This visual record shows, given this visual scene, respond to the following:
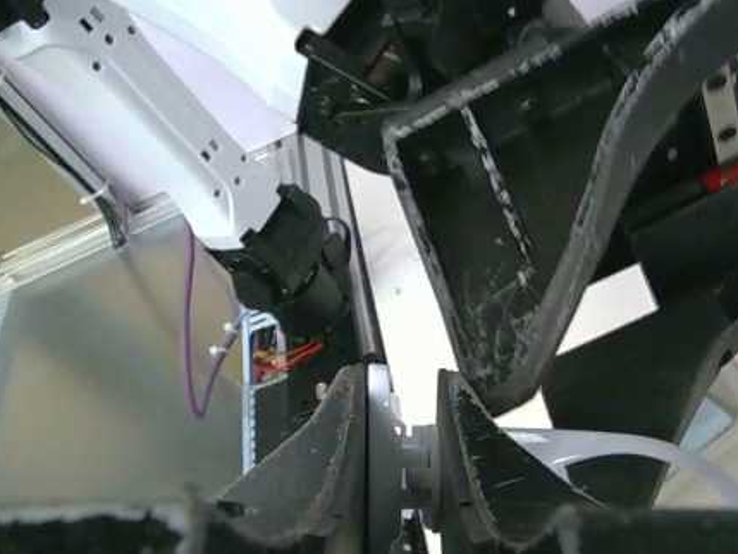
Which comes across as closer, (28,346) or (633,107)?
(633,107)

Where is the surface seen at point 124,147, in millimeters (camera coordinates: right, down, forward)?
(-164, -87, 467)

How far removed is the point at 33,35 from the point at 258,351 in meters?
0.33

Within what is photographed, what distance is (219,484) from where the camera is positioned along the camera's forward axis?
0.57 meters

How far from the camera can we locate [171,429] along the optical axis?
0.63 metres

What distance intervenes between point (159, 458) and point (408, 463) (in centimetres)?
54.8

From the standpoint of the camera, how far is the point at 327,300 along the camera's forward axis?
1.941 ft

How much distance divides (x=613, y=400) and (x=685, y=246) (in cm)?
5.8

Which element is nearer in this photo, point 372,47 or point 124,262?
point 372,47

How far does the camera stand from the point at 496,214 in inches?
6.55

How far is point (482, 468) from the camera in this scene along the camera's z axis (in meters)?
0.09

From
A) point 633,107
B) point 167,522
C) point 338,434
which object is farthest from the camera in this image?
point 633,107

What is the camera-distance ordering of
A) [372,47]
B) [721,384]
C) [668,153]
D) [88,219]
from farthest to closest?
[88,219] > [721,384] > [372,47] > [668,153]

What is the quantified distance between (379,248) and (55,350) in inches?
15.80

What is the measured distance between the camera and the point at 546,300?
0.474 feet

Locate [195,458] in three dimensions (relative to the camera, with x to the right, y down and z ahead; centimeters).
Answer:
(-15.3, 16.0, 59.6)

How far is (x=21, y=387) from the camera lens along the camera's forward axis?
30.24 inches

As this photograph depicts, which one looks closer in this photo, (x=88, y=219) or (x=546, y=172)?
(x=546, y=172)

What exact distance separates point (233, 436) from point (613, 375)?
0.43m

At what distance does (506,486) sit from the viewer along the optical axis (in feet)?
0.26

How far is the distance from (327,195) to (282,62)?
1.442ft

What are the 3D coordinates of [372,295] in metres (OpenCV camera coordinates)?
(0.004, 0.017, 0.634)

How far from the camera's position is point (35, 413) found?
729mm
